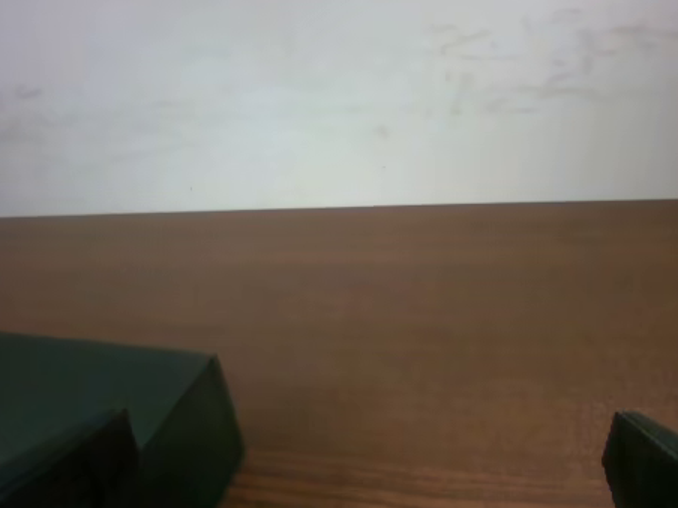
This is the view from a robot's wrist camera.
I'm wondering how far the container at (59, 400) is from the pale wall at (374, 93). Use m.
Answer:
Going straight from the pale wall at (374, 93) to the container at (59, 400) covers 0.456 m.
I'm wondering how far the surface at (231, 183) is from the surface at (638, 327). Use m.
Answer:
Going straight from the surface at (638, 327) to the surface at (231, 183) covers 0.510 m.
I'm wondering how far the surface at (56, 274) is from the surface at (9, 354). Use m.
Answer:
Going straight from the surface at (9, 354) to the surface at (56, 274) covers 0.300 m.
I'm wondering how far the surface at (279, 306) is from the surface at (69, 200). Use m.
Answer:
Going straight from the surface at (69, 200) to the surface at (279, 306) covers 0.452 m.
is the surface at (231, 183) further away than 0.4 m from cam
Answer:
Yes.
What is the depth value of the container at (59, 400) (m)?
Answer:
The distance from the camera to the container at (59, 400) is 0.254 m.
